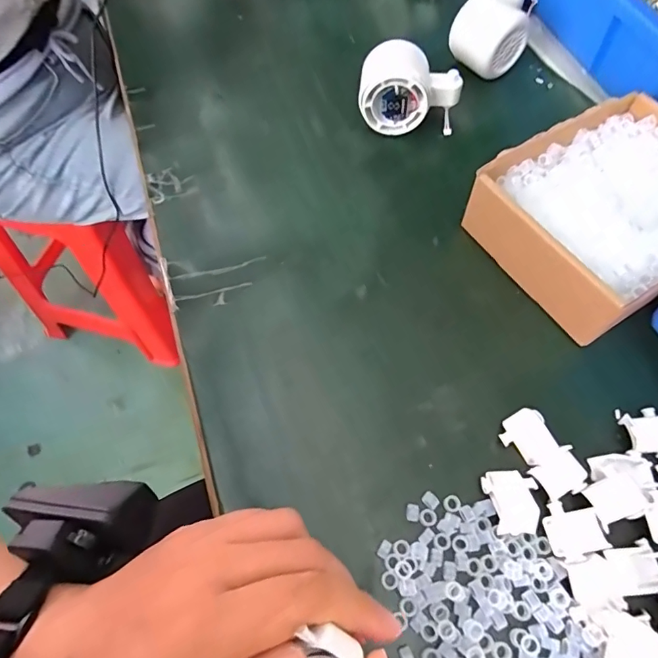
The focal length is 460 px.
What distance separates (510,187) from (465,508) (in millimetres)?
225

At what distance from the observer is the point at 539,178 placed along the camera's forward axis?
1.118ft

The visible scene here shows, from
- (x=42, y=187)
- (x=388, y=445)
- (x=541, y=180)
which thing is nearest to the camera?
(x=388, y=445)

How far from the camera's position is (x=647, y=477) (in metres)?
0.267

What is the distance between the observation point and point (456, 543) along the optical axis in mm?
252

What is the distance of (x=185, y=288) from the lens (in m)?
0.327

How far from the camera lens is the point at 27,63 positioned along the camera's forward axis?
0.569 metres

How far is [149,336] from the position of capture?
3.533 feet

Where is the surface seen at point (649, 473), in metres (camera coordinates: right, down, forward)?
(0.186, 0.084, 0.268)

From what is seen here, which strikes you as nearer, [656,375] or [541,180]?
[656,375]

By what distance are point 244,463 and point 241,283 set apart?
128 millimetres

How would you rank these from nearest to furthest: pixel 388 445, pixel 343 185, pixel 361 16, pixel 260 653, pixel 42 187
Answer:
pixel 260 653
pixel 388 445
pixel 343 185
pixel 361 16
pixel 42 187

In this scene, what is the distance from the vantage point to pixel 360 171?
1.423 ft

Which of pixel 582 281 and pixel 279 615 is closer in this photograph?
pixel 279 615

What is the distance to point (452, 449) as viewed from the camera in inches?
10.93

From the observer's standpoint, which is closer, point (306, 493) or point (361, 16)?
point (306, 493)

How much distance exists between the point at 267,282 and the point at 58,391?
1.027m

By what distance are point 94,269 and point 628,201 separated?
0.896 m

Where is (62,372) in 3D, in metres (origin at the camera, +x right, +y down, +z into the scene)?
(-0.651, 0.107, 1.141)

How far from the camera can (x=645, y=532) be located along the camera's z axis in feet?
0.821

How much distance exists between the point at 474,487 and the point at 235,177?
301 mm

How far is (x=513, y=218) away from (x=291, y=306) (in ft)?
0.543

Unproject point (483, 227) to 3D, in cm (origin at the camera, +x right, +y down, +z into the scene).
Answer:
(11.4, -7.4, 33.9)
